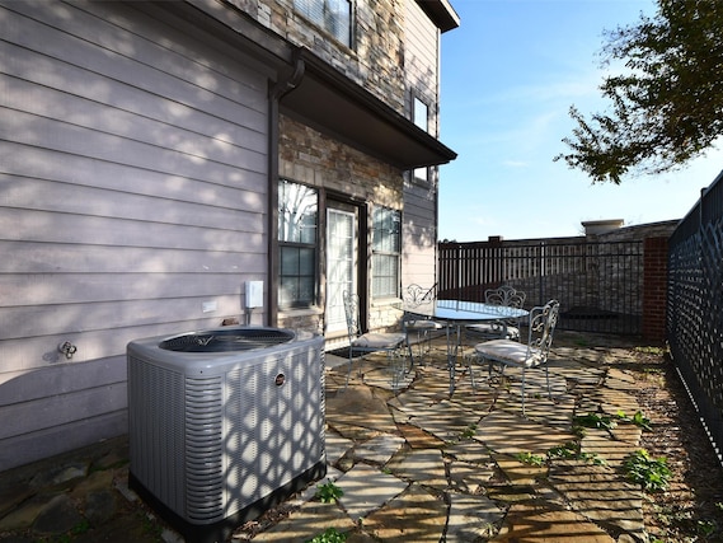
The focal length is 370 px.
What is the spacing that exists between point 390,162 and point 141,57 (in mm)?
4029

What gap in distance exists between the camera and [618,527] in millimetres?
1698

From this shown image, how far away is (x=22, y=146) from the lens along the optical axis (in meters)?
1.98

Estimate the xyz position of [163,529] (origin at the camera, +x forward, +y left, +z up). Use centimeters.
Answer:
(159, 88, -114)

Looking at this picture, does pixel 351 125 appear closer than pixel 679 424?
No

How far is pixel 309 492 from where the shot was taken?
6.17ft

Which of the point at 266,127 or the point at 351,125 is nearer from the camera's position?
the point at 266,127

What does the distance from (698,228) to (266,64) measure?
4039 millimetres

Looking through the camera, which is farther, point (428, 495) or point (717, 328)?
point (717, 328)

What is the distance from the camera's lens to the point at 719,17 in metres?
4.85

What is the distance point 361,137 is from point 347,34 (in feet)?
4.74

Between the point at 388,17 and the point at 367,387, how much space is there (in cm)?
573

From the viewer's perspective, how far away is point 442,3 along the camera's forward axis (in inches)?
281

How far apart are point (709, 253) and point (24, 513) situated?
4459 mm

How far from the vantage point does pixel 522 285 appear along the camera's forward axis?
394 inches

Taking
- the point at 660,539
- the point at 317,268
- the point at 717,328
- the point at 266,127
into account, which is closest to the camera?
the point at 660,539

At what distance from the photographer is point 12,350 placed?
1.95m

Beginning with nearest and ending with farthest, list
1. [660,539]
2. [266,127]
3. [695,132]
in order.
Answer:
[660,539] → [266,127] → [695,132]

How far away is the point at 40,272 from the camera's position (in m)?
2.06

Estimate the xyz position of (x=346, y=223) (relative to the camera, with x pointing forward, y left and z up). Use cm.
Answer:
(532, 23, 70)

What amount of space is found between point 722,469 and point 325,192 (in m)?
4.22

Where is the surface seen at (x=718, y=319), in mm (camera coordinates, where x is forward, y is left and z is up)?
(2441, -2266, -307)

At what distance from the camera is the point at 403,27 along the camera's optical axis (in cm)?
641
